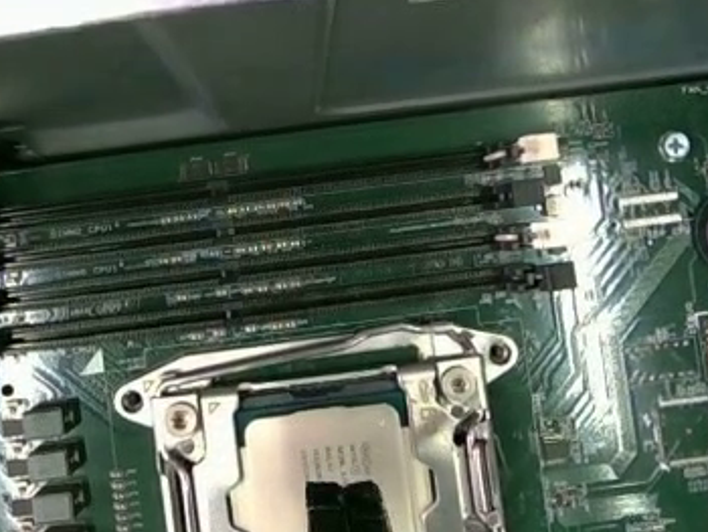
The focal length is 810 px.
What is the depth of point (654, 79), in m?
0.20
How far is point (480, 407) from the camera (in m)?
0.20
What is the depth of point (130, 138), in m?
0.20
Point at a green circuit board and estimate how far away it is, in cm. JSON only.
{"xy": [674, 377], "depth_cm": 20.3}
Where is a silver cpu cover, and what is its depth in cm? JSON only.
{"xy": [245, 429], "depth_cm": 19.6}
